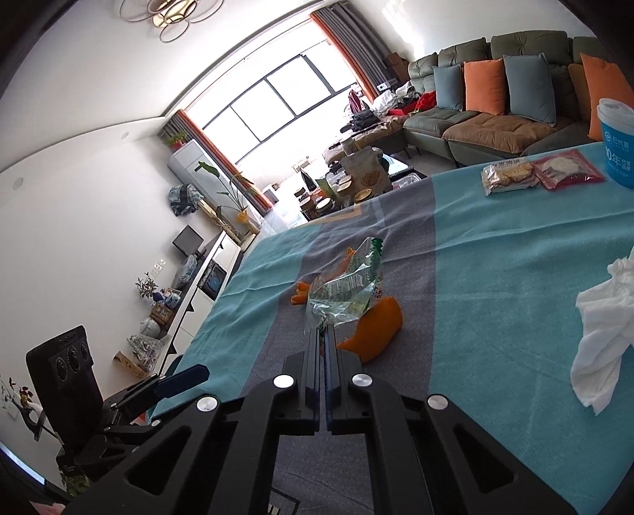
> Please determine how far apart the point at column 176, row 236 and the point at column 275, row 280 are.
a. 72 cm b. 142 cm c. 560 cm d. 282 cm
d.
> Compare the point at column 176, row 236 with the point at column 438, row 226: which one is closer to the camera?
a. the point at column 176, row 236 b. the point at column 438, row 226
b.
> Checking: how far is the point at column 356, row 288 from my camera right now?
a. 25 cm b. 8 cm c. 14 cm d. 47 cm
c.
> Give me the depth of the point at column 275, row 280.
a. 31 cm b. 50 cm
a.
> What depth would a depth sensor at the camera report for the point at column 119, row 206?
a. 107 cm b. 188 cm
b.
